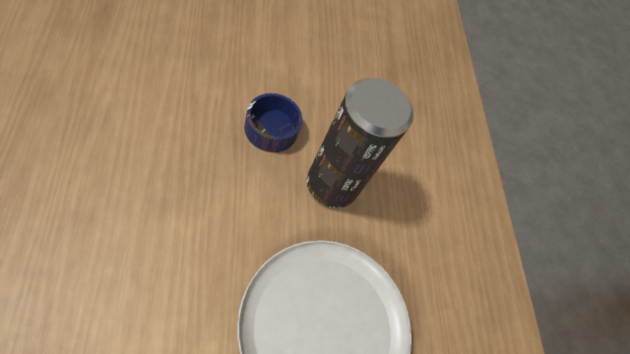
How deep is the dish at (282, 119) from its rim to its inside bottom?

2 cm

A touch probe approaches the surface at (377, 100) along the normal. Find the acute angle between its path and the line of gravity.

0°

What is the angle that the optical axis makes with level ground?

59°

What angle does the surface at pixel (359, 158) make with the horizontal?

90°

